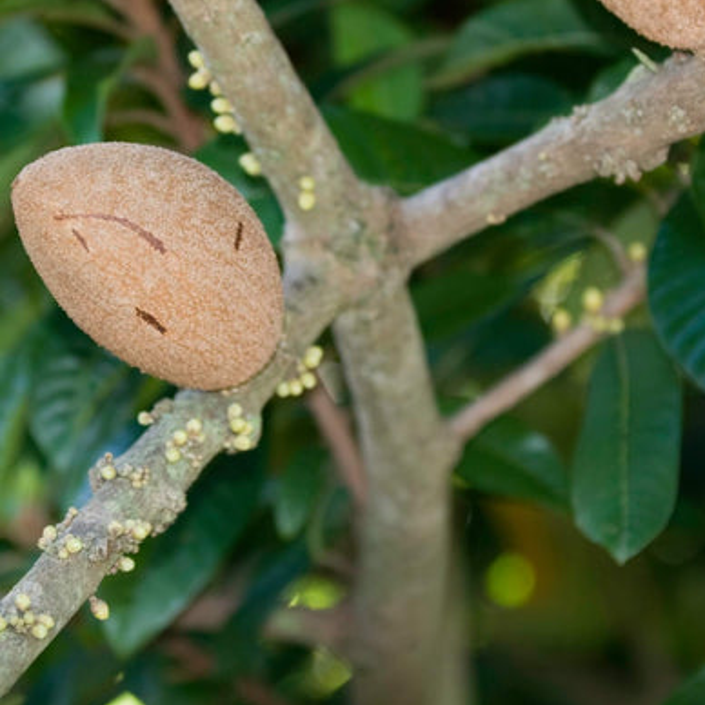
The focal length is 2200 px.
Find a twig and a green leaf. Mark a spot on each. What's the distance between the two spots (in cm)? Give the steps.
Twig: at (549, 360), depth: about 103.3 cm
Green leaf: at (627, 446), depth: about 102.0 cm
Gap in the image plane: about 5.3 cm
Depth gap = 103.3 - 102.0 = 1.3 cm
Distance = sqrt(gap in the image plane^2 + depth gap^2) = sqrt(5.3^2 + 1.3^2) = 5.5 cm
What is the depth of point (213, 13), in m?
0.798
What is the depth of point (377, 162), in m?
1.022
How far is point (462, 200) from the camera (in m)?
0.855
